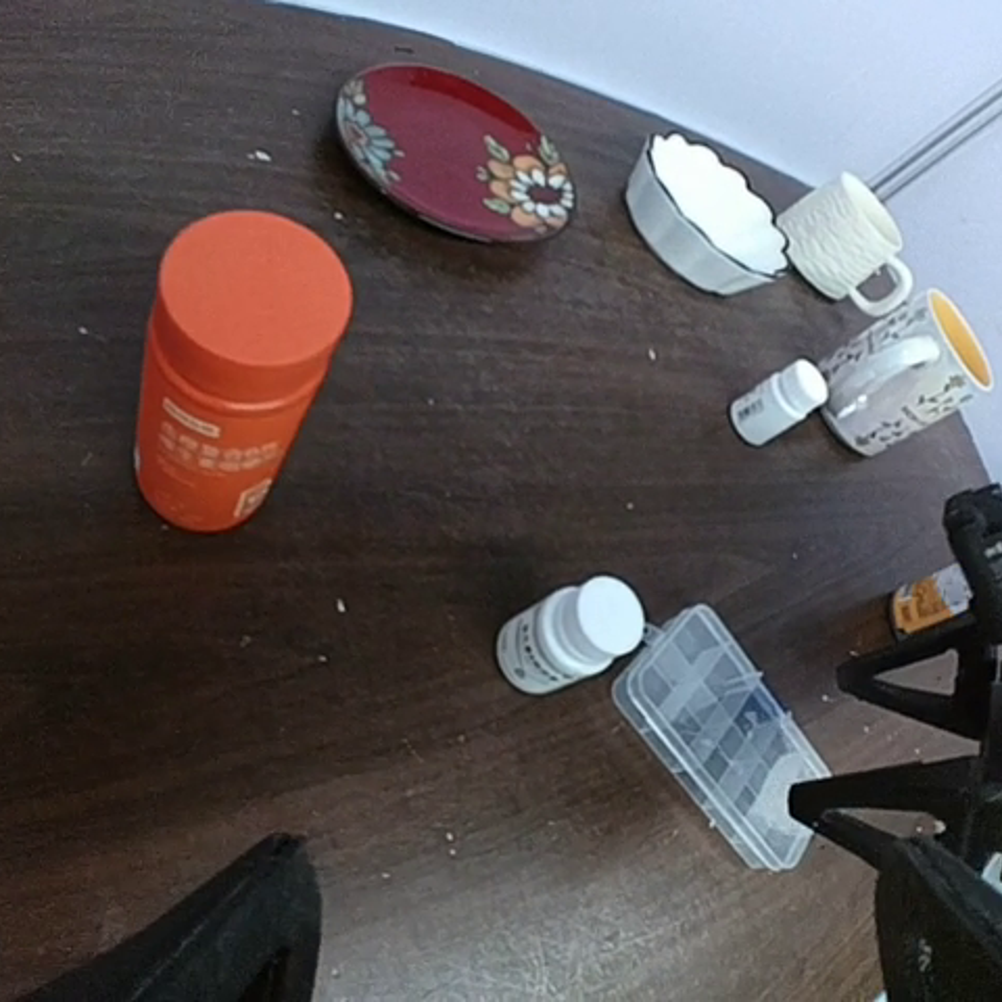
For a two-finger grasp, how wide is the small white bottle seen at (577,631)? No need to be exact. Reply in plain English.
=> Measured across, the small white bottle seen at (577,631) comes to 33 mm.
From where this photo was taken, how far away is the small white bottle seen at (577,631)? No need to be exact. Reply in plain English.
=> The estimated depth of the small white bottle seen at (577,631) from the camera is 238 mm.
